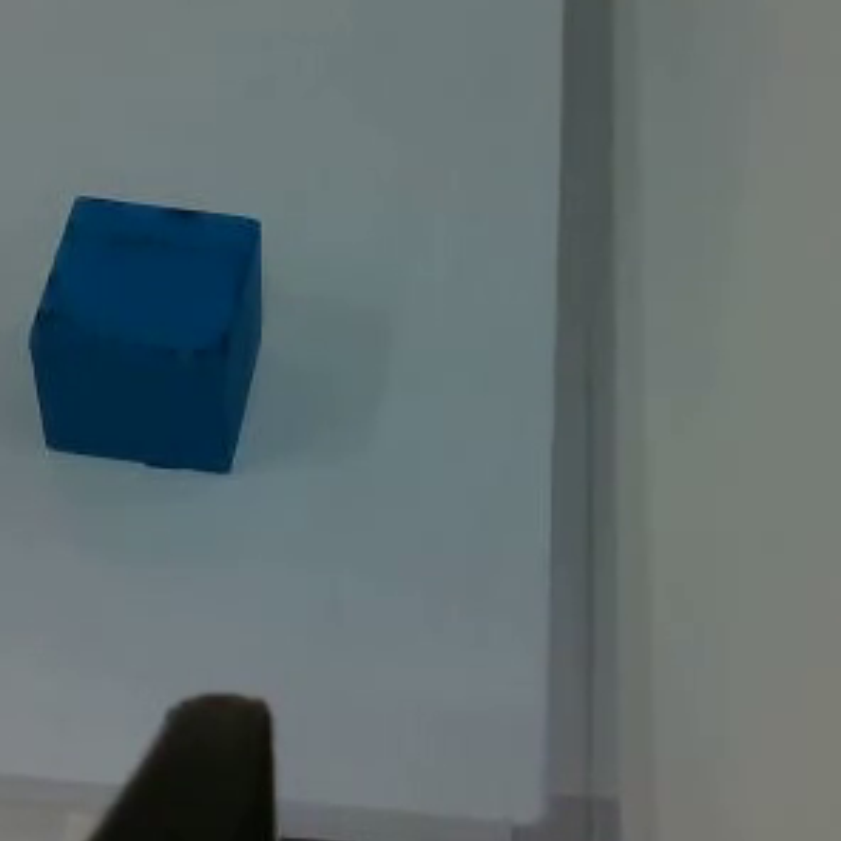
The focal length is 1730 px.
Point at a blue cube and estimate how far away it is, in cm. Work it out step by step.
Pixel: (152, 336)
Endpoints: (130, 461), (161, 205)
Size in the image = √((161 − 130)² + (461 − 205)²) = 258 px
Real size ≈ 6.7 cm
Depth = focal length × real size ÷ size in the image = 1730 × 6.7 ÷ 258 = 44.9 cm
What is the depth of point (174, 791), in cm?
10.1
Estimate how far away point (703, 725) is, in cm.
41.1
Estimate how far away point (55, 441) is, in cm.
45.2
